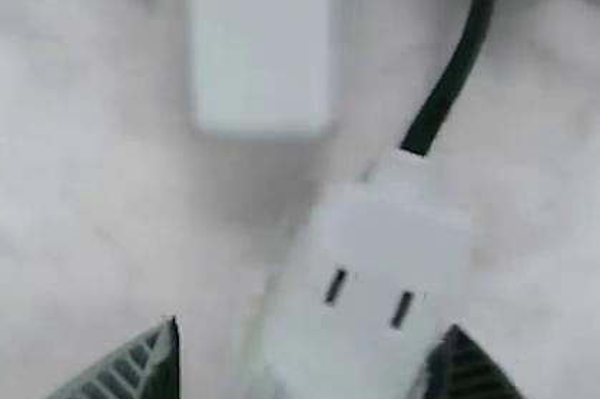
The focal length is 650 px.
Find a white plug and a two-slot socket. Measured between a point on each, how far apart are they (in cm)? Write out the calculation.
White plug: pixel (358, 303), depth ≈ 11.1 cm
Two-slot socket: pixel (337, 283), depth ≈ 11.1 cm
Difference in the image plane ≈ 0.5 cm
Depth difference = 11.1 − 11.1 = 0.0 cm
Distance = √(difference in the image plane² + depth difference²) = √(0.5² + 0.0²) = 0.5 cm
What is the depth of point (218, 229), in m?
0.13
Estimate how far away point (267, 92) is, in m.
0.10
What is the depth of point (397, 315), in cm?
11.1
